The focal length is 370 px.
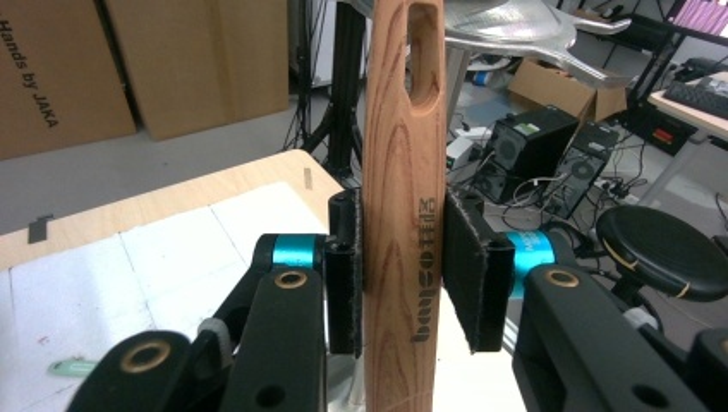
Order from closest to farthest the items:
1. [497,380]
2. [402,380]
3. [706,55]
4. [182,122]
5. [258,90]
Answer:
[402,380], [497,380], [182,122], [258,90], [706,55]

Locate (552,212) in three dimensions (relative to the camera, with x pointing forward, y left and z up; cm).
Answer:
(165.9, -83.5, -3.0)

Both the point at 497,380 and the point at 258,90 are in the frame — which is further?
the point at 258,90

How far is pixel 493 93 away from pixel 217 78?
5.964 feet

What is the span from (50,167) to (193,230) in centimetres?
145.7

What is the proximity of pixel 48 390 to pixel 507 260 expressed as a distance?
489 mm

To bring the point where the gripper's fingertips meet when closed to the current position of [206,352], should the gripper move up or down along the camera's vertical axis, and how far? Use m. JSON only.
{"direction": "down", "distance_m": 0.017}

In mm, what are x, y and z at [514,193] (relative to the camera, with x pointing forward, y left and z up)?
(1657, -665, 54)

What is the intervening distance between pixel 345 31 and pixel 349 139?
42.1cm

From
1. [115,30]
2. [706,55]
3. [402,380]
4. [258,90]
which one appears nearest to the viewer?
[402,380]

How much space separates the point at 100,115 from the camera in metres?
1.65

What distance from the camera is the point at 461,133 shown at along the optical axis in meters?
2.09

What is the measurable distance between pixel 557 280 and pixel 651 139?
2.91 m

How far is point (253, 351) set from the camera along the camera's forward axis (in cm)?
5.2

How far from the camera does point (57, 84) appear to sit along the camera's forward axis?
1.49 m

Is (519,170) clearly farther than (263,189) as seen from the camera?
Yes

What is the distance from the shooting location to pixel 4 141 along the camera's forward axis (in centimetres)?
149.9

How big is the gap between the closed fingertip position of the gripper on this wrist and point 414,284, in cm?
2.3

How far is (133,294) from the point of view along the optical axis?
1.511 feet

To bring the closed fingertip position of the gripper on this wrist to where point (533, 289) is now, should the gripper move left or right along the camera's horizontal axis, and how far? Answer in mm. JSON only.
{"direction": "right", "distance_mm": 21}

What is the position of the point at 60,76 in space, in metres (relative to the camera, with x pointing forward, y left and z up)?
(1.483, 1.216, 0.517)

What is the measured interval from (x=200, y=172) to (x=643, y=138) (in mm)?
2627

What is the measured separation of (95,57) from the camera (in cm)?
151.5

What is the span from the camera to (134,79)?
1.56 metres

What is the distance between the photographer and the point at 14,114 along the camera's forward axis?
1.47 metres

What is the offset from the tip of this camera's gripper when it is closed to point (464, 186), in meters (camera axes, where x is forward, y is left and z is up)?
(1.568, -0.440, 0.092)

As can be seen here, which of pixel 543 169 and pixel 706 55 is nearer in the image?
pixel 543 169
